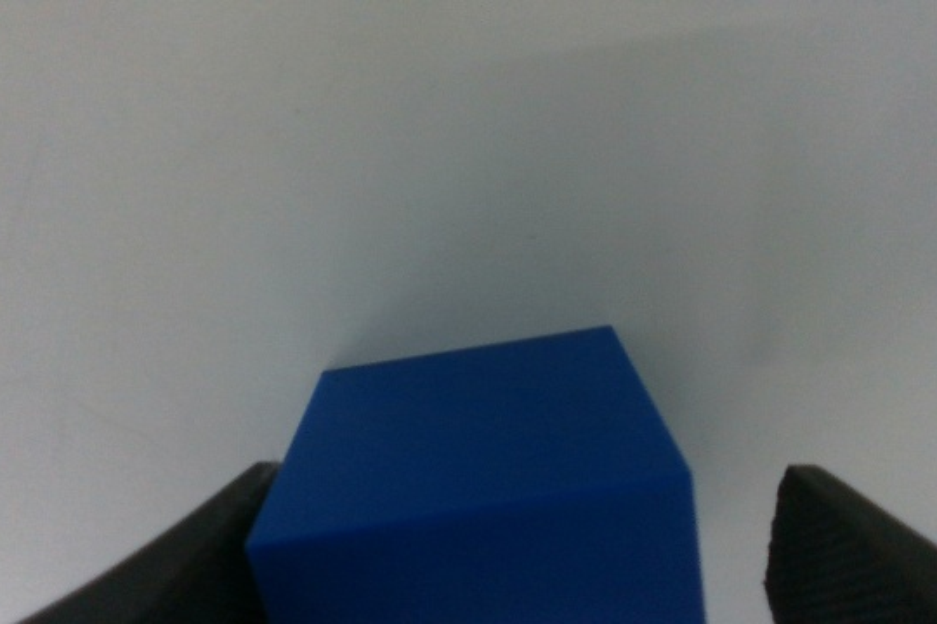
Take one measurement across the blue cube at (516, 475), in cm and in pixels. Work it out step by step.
Actual size ≈ 5.4 cm
Endpoints: (278, 475), (689, 475)
Size in the image = 689 − 278 = 411 px
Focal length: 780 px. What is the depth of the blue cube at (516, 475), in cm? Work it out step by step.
Depth = focal length × actual size / size in the image = 780 × 5.4 / 411 = 10.2 cm
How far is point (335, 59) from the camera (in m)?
0.135
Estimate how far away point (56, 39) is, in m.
0.135
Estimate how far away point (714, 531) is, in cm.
16.3
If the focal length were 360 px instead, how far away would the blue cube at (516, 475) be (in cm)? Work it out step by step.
Depth = focal length × actual size / size in the image = 360 × 5.4 / 411 = 4.7 cm
